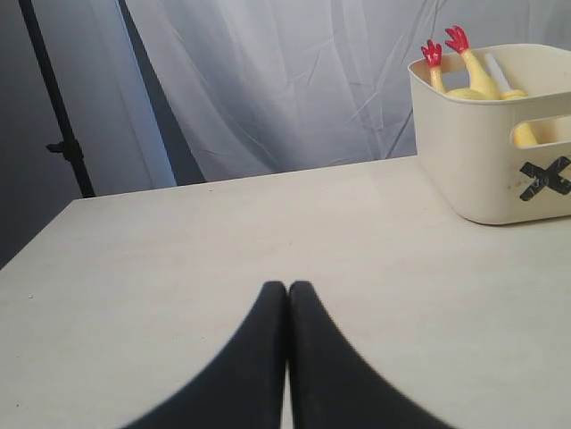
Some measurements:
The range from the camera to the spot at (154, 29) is 85.6 cm.
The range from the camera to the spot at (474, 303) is 40.0 cm.
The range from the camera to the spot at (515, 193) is 46.9 cm.
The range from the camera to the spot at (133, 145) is 111.2 cm.
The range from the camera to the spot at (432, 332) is 37.9 cm.
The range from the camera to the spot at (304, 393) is 6.9 cm.
